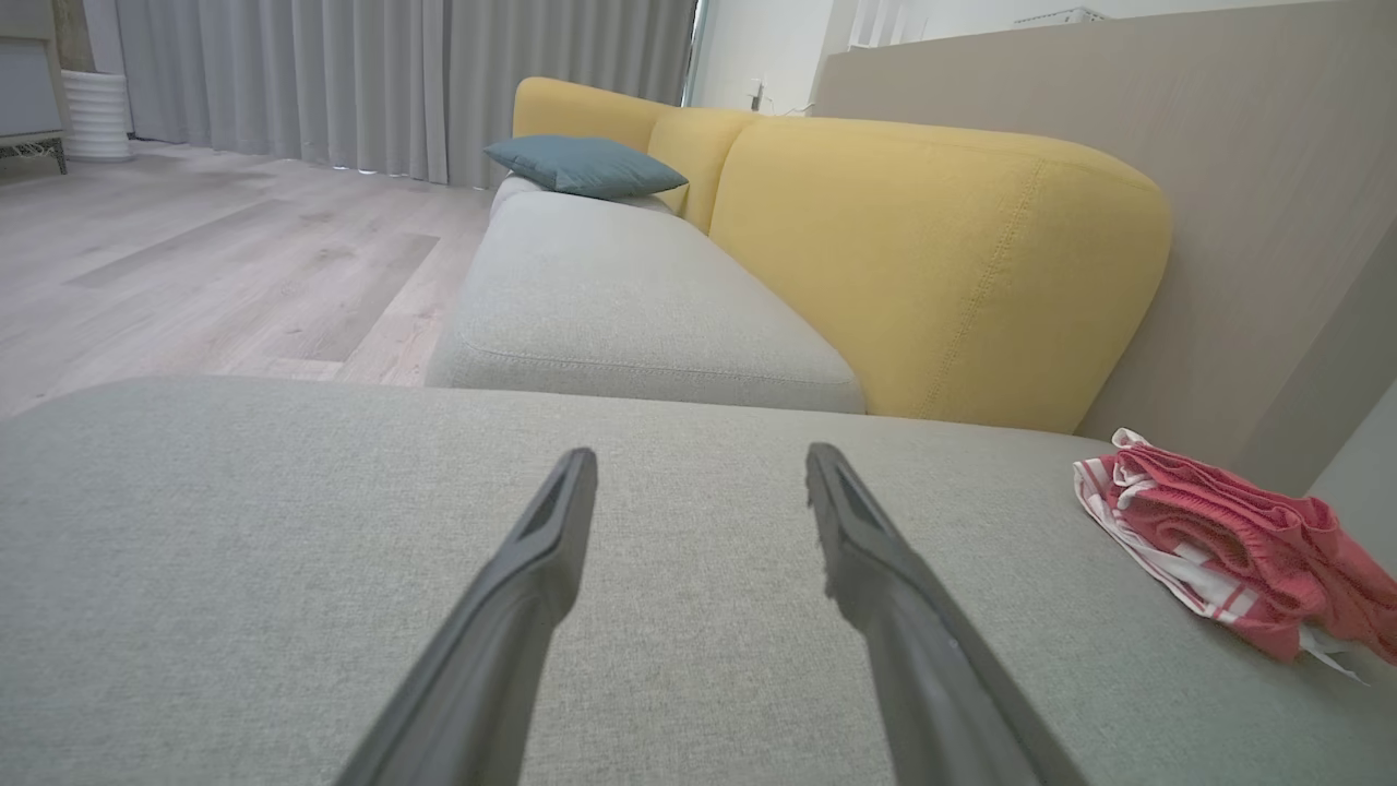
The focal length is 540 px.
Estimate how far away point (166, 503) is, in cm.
26.0
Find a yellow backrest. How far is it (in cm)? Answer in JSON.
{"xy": [939, 251], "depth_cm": 68.6}
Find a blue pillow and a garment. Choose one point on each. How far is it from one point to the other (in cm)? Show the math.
Blue pillow: pixel (584, 167), depth: about 156.9 cm
Garment: pixel (1233, 546), depth: about 32.6 cm
Difference across the image: about 106.5 cm
Depth difference = 156.9 - 32.6 = 124.3 cm
Straight-line distance = sqrt(difference across the image^2 + depth difference^2) = sqrt(106.5^2 + 124.3^2) = 163.7 cm
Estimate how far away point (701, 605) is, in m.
0.265
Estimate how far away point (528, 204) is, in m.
1.250
